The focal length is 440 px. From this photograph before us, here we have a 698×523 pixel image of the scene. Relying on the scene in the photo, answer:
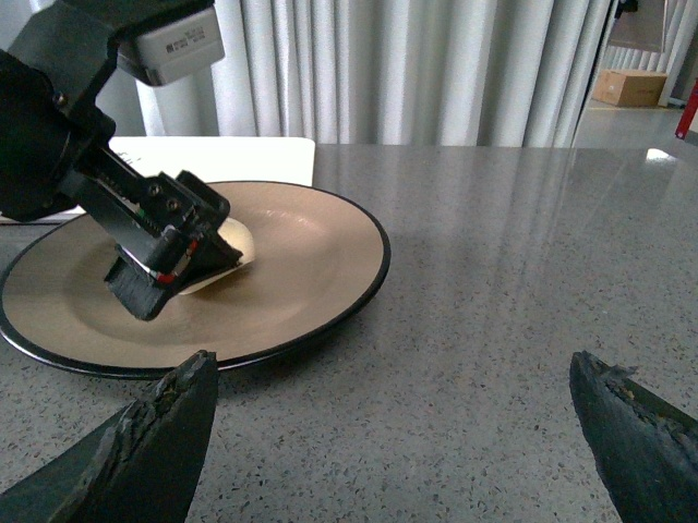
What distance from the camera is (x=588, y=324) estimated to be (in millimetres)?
288

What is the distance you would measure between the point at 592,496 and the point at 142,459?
0.619 feet

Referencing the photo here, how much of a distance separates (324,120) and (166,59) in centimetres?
49.4

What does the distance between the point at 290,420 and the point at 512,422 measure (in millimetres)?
110

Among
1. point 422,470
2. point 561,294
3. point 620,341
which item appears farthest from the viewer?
point 561,294

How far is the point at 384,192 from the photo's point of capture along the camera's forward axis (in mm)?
499

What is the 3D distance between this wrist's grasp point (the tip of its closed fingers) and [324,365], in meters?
0.154

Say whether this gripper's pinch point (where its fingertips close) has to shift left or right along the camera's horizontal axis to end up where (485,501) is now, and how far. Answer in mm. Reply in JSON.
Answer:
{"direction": "right", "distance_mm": 49}

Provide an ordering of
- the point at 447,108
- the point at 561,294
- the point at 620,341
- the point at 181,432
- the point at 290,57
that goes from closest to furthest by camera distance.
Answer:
the point at 181,432 < the point at 620,341 < the point at 561,294 < the point at 290,57 < the point at 447,108

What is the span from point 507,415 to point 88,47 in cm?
24.9

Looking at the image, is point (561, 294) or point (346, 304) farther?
point (561, 294)

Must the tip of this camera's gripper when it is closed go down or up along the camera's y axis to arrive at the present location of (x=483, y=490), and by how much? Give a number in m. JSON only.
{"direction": "down", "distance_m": 0.073}

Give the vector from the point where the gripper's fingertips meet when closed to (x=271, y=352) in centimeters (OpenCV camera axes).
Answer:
(-4.3, 1.6, 9.5)

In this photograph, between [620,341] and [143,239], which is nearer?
[143,239]

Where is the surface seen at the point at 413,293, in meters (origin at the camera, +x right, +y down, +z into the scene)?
(0.047, 0.020, 0.316)

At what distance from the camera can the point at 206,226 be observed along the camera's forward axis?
0.219m

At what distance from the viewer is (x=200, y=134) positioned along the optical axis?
2.283ft

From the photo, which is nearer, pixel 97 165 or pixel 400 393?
pixel 97 165

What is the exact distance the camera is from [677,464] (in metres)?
0.071

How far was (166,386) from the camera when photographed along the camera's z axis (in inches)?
3.27

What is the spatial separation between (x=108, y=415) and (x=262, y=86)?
0.533 metres

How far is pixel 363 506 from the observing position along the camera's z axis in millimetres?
178

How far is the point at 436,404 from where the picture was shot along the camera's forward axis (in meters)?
0.225

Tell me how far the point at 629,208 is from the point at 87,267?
510mm

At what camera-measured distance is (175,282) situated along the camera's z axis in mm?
216

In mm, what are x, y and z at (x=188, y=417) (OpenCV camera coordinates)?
(-31, 30, 84)

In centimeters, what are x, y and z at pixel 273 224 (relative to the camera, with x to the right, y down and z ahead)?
(-6.0, -3.3, 34.4)
